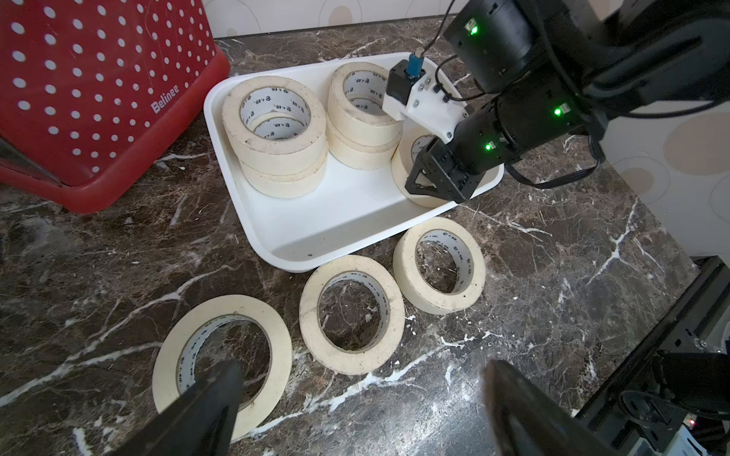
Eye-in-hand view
If you nudge a selection box from the art tape roll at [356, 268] to the marble on this image using arrow keys, do you press right or left? Return JSON. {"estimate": "left"}
Suppose the art tape roll and the marble swapped spots. In the image, which side of the art tape roll would the marble then be on: right or left? Return JSON. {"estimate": "right"}
